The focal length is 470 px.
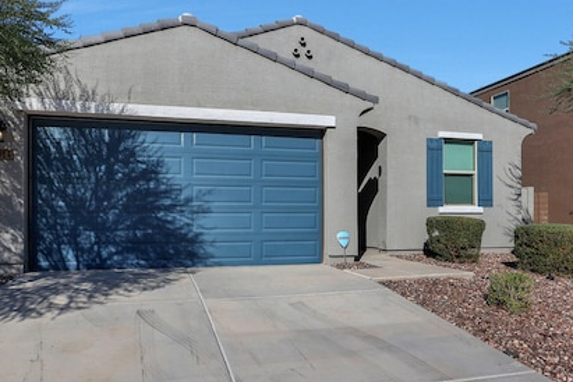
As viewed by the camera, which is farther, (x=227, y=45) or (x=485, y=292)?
(x=227, y=45)

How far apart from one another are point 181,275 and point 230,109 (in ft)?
10.8

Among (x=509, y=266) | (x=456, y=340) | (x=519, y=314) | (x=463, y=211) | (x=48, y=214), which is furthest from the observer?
(x=463, y=211)

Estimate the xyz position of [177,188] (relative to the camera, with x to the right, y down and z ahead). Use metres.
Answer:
(-2.08, -0.03, 8.98)

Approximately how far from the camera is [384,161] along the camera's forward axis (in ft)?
39.0

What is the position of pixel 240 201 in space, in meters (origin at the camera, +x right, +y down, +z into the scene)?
(-0.92, 0.22, 9.36)

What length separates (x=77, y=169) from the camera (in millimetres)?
8565

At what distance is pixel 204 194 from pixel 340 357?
17.0 feet

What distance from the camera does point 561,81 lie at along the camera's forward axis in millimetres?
11392

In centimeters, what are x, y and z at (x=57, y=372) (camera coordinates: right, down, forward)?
(-208, 165, 411)

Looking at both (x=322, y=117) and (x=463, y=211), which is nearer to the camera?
(x=322, y=117)

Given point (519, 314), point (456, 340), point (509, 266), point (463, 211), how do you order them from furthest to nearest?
point (463, 211) → point (509, 266) → point (519, 314) → point (456, 340)

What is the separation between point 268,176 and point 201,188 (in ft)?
4.52

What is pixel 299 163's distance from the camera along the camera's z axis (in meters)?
9.75

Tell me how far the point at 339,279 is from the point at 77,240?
4775 millimetres

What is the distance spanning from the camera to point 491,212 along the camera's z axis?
12.6m

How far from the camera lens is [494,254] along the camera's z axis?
40.1 ft

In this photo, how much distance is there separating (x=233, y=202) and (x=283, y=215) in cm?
106

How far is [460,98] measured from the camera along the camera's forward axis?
12.7 metres

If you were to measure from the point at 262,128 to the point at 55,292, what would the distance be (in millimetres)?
4921

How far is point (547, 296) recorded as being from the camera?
7.33m

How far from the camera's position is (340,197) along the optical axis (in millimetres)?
9681

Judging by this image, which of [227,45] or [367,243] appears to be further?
[367,243]
